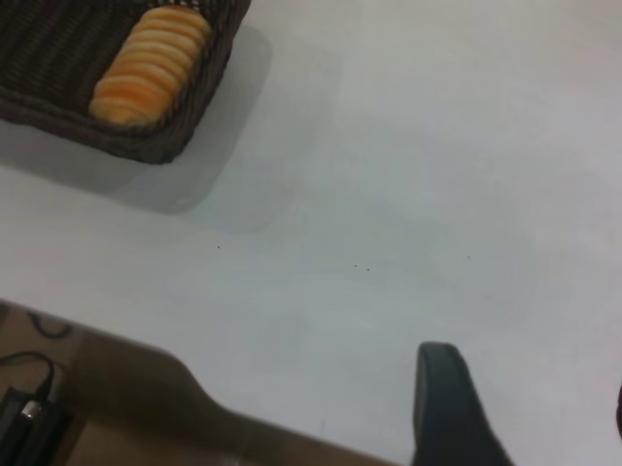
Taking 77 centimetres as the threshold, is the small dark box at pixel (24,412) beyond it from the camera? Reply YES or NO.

YES

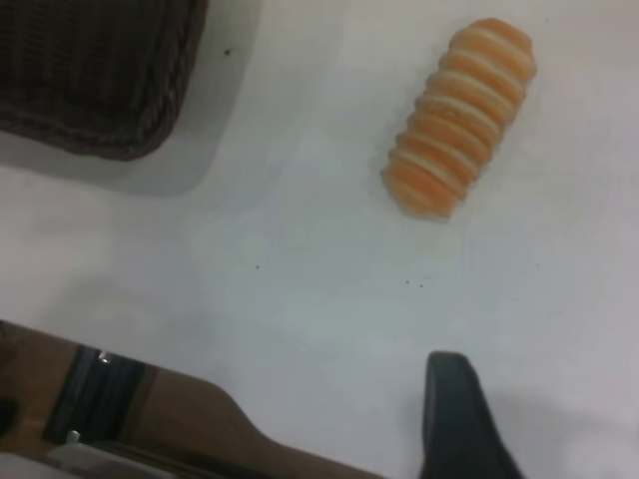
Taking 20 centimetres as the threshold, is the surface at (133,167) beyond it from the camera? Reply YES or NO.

YES

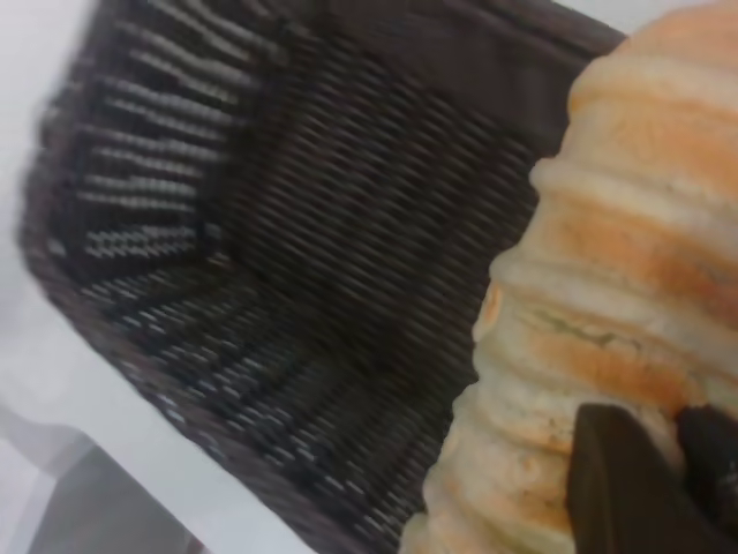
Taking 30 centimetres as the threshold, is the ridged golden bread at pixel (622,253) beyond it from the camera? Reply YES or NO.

NO

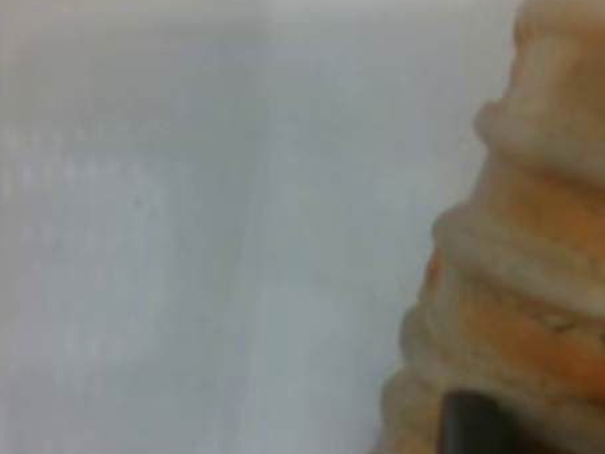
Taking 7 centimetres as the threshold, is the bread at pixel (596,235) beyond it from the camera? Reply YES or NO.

YES

